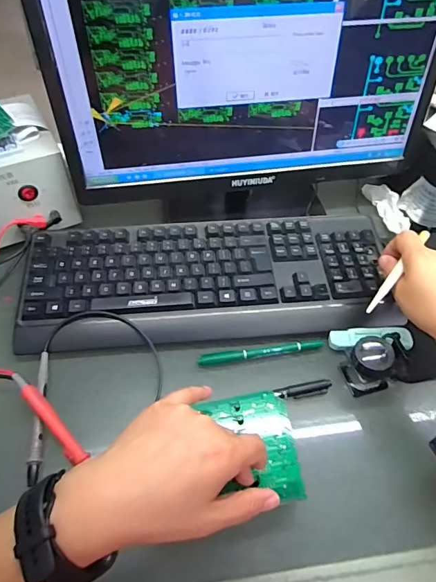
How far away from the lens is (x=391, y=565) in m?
0.341

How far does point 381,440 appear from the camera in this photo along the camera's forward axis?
15.86 inches

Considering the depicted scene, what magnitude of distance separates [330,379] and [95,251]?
0.308 m

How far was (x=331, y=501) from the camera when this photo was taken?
0.372 metres

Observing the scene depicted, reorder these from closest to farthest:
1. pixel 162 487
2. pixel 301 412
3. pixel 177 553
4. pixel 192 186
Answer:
pixel 162 487
pixel 177 553
pixel 301 412
pixel 192 186

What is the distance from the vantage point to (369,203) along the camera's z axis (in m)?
0.623

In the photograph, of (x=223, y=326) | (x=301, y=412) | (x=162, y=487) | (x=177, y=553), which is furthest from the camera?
(x=223, y=326)

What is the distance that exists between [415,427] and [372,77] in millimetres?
387

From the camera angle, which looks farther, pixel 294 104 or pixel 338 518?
pixel 294 104

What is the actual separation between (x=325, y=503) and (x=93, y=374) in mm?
260

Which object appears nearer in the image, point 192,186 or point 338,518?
point 338,518

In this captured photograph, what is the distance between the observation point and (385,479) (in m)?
0.384

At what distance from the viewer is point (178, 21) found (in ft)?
1.301

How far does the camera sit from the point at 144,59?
16.33 inches

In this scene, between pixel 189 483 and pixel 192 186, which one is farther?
pixel 192 186

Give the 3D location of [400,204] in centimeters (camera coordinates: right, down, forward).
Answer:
(26.1, -12.4, 58.2)

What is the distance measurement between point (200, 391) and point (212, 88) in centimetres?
32.4

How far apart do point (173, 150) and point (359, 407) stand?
0.566 meters

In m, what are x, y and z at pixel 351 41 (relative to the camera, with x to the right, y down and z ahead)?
(0.144, -0.269, 0.436)

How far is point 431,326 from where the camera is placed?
0.355 metres

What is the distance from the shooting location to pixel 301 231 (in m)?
0.519

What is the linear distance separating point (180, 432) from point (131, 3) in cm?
38.5

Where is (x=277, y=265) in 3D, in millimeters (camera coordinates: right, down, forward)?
(72, -30, 491)
